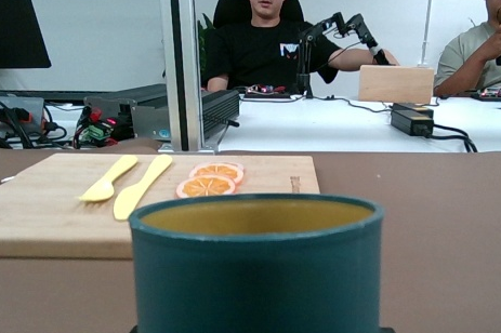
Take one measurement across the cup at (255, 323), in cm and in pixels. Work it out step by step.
Real span ≈ 6.6 cm
Endpoints: (139, 323), (379, 323)
Span in the image = 379 - 139 = 240 px
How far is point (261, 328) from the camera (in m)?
0.097
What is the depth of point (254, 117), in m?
0.933
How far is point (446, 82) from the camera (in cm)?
137.8
